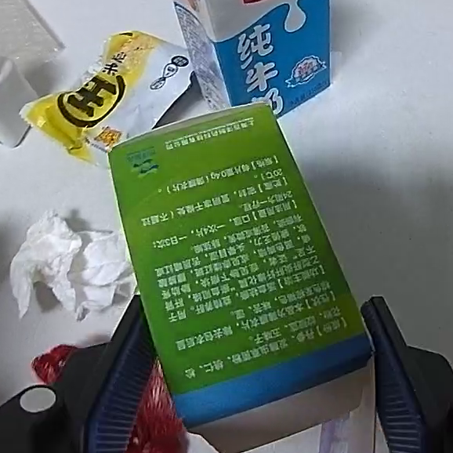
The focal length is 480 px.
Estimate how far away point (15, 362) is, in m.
0.219
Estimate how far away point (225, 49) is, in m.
0.206
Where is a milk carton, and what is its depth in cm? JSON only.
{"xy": [259, 25], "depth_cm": 20.7}
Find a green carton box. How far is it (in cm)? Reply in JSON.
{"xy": [232, 252], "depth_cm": 11.1}
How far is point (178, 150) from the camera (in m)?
0.123
